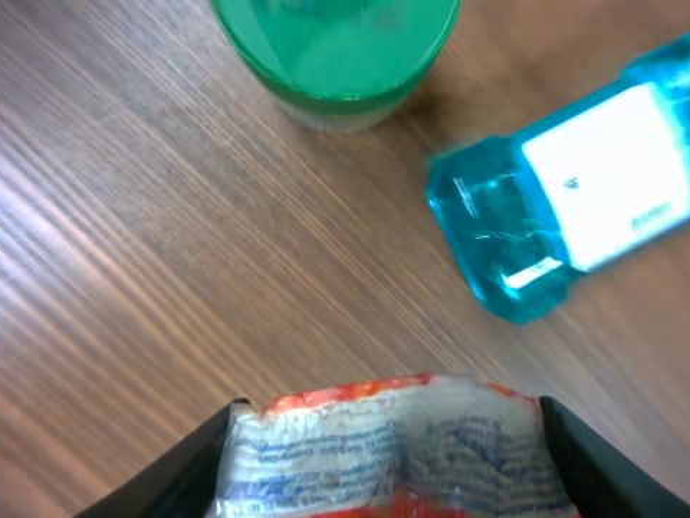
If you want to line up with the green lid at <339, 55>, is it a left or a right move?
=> Horizontally, the green lid at <339, 55> is offset from the gripper to the left.
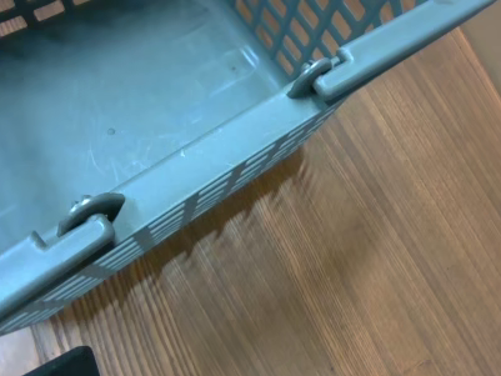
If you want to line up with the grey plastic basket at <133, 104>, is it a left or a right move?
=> Horizontally, the grey plastic basket at <133, 104> is offset from the gripper to the left.
